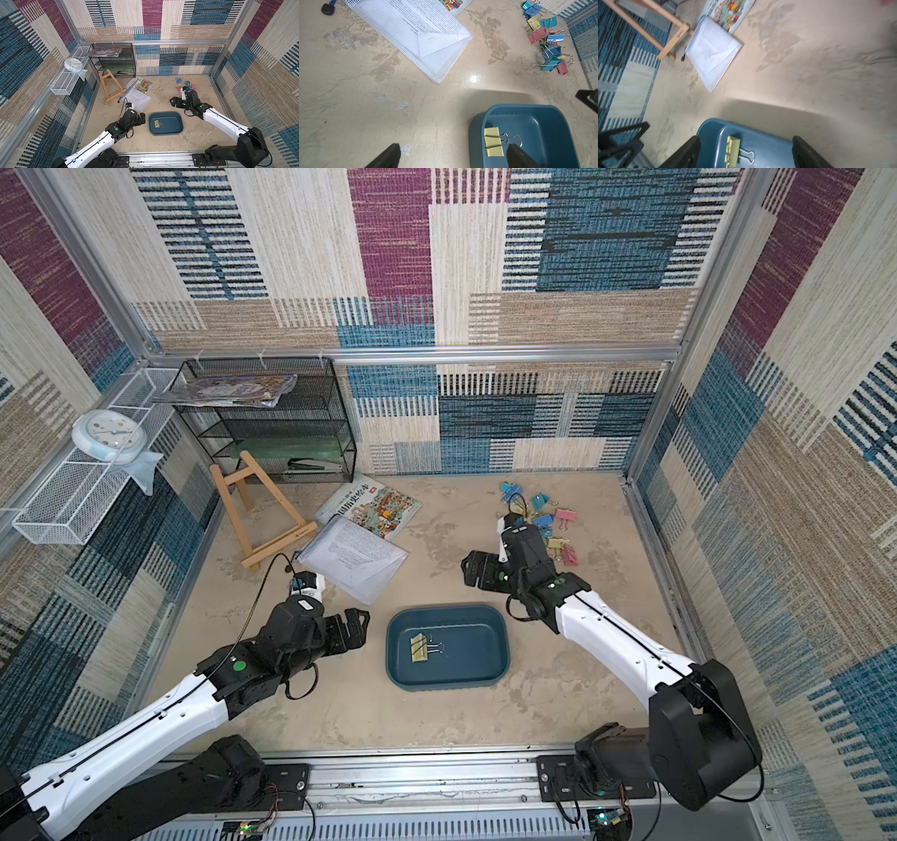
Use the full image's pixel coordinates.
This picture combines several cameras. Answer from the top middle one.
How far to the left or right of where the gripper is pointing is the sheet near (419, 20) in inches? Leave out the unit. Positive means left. +3.1
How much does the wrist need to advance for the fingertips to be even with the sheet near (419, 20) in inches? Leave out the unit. 8.8
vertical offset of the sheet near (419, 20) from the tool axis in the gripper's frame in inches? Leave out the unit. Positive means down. -3.8
